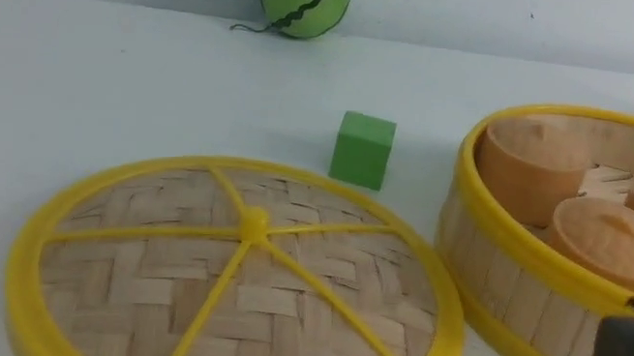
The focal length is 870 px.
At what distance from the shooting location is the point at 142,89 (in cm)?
61.4

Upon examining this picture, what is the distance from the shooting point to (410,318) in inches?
16.59

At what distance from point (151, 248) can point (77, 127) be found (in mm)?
173

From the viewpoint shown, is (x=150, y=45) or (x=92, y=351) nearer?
(x=92, y=351)

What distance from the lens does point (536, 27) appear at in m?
0.83

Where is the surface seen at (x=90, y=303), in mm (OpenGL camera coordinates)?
(-99, -55, -384)

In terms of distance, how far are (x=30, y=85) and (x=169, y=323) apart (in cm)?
27.6

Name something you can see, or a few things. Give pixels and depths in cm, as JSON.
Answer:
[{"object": "basket", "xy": [514, 281], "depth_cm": 43.1}, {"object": "lid", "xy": [234, 309], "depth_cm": 38.8}]

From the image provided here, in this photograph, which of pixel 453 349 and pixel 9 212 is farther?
pixel 9 212

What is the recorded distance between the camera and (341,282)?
0.42 metres

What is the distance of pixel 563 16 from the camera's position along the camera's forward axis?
2.716 ft

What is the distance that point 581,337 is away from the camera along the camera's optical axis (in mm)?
414

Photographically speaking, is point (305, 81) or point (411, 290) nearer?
point (411, 290)

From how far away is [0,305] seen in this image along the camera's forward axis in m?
0.41

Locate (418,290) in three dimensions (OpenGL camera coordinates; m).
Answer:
(0.051, -0.057, -0.440)

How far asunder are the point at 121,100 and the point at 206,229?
208 millimetres

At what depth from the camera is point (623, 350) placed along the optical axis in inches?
4.12

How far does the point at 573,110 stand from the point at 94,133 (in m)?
0.31
